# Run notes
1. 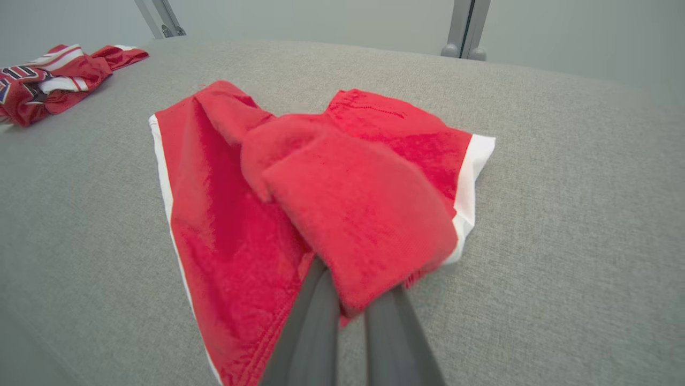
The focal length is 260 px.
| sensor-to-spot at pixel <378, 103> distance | 9.7 in |
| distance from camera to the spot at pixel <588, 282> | 6.2 in |
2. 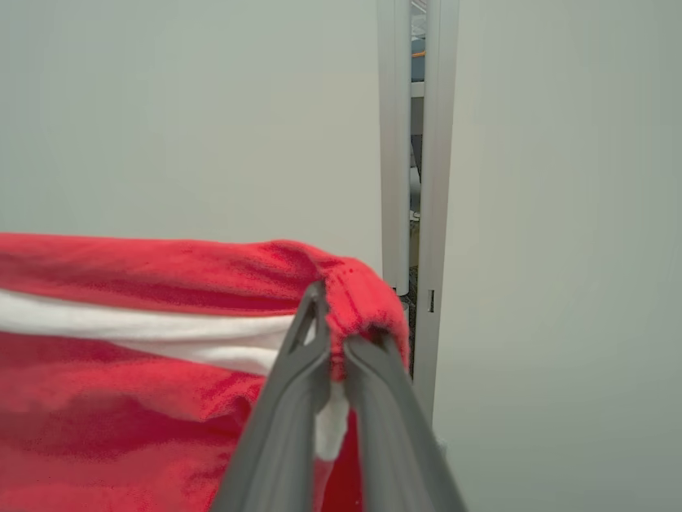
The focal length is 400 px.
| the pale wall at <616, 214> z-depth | 18.7 in |
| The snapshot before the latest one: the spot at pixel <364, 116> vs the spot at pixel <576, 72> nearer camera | the spot at pixel <364, 116> |
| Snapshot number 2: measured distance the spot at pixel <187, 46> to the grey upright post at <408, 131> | 11.1 in |
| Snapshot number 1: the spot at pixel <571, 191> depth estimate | 7.8 in |
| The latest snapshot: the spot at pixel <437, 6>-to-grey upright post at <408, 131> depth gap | 2.6 in |
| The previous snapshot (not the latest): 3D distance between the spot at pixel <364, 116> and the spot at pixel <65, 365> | 12.2 in |
